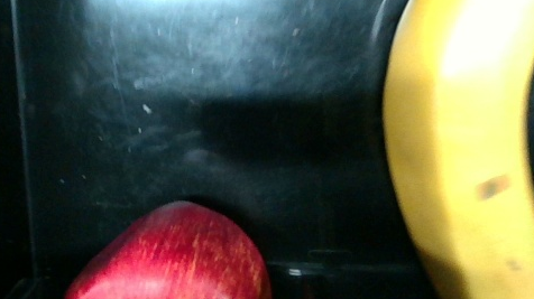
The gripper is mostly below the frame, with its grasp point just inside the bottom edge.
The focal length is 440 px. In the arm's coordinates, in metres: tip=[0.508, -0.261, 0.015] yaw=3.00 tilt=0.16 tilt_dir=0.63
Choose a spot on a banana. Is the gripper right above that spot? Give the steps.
Banana: pixel (477, 21)
Going straight down, the gripper lands at: (175, 286)
Offset right in the picture ≈ 0.092 m
Offset up in the picture ≈ 0.096 m
Picture right, in the arm's axes = (cos(yaw), sin(yaw)) = (cos(3.00), sin(3.00)) = (-0.990, 0.141)
Picture up, in the arm's axes = (-sin(yaw), cos(yaw)) = (-0.141, -0.990)
Move = offset right × picture right + offset up × picture up = 0.092 × (-0.990, 0.141) + 0.096 × (-0.141, -0.990) = (-0.105, -0.082) m
Goal = tip + move = (0.508, -0.261) + (-0.105, -0.082) = (0.403, -0.343) m
Distance to move = √((-0.105)² + (-0.082)²) = 0.133 m
Lined up (within 0.02 m)? 0.133 ≥ 0.02, so no
